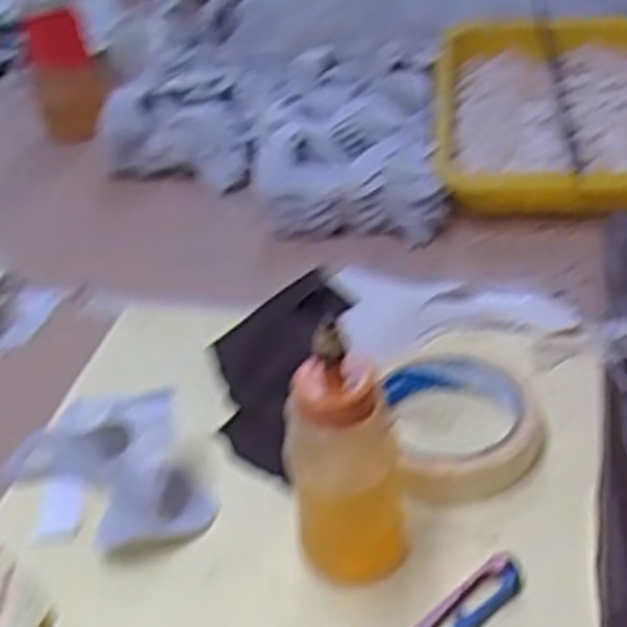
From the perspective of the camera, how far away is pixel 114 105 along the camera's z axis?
768 mm

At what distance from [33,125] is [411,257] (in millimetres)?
449

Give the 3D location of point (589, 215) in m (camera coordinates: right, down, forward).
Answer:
(0.197, -0.069, 0.655)

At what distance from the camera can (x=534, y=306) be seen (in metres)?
0.584

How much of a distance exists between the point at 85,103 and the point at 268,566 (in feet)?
1.941

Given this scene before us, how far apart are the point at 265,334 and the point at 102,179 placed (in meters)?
0.293

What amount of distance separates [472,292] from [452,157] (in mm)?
140

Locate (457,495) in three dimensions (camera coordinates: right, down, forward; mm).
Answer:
(73, 92, 455)

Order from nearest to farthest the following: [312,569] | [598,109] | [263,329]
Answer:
[312,569] → [263,329] → [598,109]

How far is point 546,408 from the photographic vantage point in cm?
49.4

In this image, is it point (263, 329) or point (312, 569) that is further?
point (263, 329)

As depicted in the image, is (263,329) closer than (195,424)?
No

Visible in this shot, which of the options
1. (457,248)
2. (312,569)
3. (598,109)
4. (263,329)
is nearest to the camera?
(312,569)

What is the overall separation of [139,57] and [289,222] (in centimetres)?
40.6

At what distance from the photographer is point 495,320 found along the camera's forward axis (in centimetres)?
57.3

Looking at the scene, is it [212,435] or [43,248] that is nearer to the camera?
[212,435]

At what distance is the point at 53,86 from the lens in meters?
0.874

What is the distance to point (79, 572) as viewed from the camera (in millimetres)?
445

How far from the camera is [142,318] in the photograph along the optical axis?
608 millimetres

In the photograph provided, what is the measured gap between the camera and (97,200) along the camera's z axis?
0.772 meters

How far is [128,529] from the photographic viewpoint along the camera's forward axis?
43.8 centimetres

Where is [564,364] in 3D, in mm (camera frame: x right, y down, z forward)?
(148, 31, 534)

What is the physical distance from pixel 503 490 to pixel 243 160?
38.9 cm
